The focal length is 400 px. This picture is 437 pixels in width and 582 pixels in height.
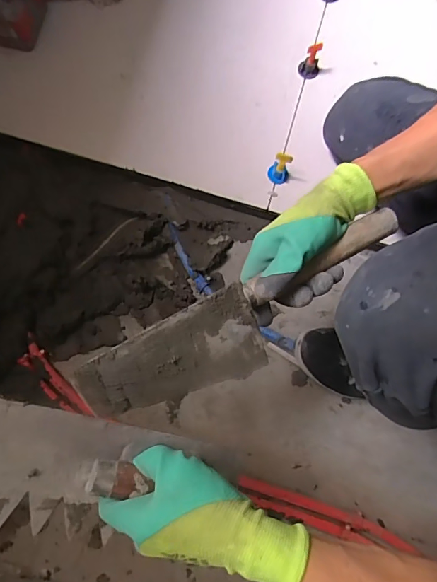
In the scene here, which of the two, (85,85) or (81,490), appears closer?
(81,490)

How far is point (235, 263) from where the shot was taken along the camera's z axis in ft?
2.19

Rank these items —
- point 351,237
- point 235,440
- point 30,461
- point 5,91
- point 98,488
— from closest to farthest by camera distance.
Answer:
1. point 98,488
2. point 30,461
3. point 351,237
4. point 235,440
5. point 5,91

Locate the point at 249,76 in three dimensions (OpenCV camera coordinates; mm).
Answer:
(50, -356, 717)

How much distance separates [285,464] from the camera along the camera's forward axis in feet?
1.96

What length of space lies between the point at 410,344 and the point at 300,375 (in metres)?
0.40

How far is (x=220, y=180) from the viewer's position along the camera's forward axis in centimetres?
66.0

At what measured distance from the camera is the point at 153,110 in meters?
0.68

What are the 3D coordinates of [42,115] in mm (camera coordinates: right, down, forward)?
(-284, -276, 664)

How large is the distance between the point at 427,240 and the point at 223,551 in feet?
0.83

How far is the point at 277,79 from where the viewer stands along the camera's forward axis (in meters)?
0.72

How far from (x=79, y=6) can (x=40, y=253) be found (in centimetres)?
42.6

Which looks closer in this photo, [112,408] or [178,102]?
[112,408]

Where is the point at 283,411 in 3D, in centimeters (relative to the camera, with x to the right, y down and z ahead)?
(10.1, 19.1, 61.8)

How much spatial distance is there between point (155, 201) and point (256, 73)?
10.95 inches

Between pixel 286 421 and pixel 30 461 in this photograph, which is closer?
pixel 30 461

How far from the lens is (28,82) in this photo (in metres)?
0.68

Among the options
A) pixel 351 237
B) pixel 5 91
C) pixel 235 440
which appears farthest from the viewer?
pixel 5 91

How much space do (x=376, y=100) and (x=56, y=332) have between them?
0.56m

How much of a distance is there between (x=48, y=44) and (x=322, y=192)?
56.1 cm

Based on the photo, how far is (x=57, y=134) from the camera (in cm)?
66.0

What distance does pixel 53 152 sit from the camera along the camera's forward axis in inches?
26.16

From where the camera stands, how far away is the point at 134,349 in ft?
1.17
